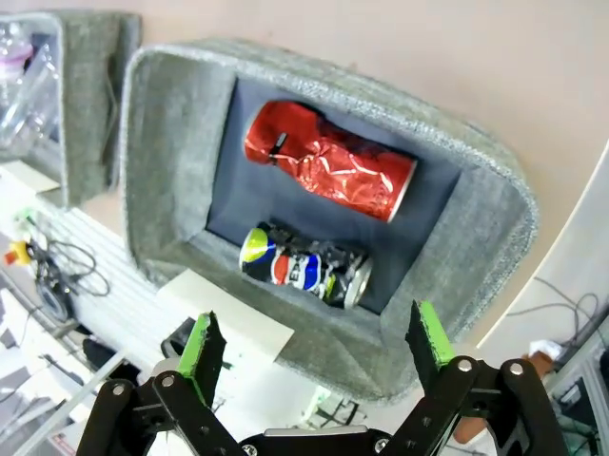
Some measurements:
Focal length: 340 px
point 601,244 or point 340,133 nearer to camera point 340,133
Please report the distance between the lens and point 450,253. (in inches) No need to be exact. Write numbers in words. ten inches
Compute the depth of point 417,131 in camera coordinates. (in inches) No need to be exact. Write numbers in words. six inches
